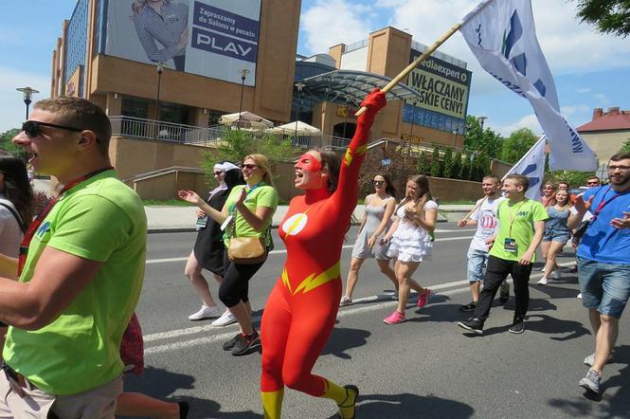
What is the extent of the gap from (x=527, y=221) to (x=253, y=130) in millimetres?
17761

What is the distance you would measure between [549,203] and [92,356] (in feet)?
30.5

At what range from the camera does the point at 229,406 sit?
3217 millimetres

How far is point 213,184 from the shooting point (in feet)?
64.5

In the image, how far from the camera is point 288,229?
2818 mm

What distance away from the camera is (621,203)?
403 cm

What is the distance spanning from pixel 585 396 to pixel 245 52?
33.1 meters

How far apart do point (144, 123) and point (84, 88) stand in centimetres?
1315

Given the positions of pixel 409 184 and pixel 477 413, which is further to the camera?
pixel 409 184

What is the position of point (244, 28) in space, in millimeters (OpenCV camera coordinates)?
(-5171, -13311, 33031)

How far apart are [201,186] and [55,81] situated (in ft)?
182

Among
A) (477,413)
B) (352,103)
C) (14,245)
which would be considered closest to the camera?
(14,245)

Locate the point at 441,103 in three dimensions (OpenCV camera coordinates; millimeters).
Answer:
(14656, -12287, 52094)

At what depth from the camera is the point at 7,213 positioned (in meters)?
2.60

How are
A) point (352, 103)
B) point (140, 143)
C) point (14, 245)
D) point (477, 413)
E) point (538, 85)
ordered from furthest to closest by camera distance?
point (352, 103)
point (140, 143)
point (538, 85)
point (477, 413)
point (14, 245)

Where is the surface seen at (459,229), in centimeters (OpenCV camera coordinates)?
(522, 74, 1625)

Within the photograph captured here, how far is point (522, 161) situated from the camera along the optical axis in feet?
18.1

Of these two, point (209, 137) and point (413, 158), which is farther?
point (413, 158)

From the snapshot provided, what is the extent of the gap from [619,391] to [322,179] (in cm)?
325

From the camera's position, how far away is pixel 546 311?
20.4 ft

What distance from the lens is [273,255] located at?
8977mm

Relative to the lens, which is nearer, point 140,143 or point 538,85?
point 538,85

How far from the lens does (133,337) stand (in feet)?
7.58
